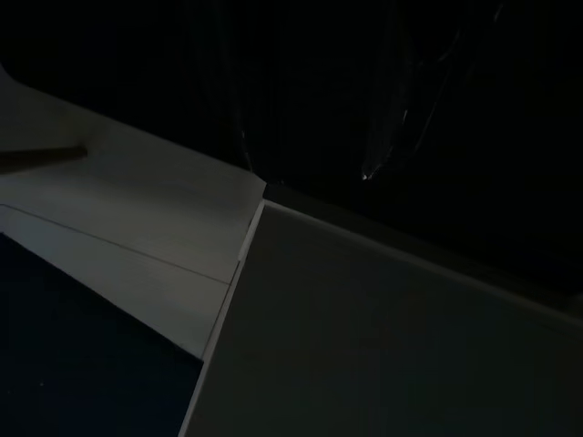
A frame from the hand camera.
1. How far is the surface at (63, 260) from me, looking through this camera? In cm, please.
Roughly 90.7 centimeters from the viewpoint.
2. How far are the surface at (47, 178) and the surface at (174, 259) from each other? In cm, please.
Approximately 34.2 centimeters.
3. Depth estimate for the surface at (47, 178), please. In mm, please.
Somewhere near 827 millimeters.
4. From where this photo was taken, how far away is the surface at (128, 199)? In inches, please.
Its depth is about 32.5 inches.
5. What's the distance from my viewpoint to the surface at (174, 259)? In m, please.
0.860 meters, roughly.
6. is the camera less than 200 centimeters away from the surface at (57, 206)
yes
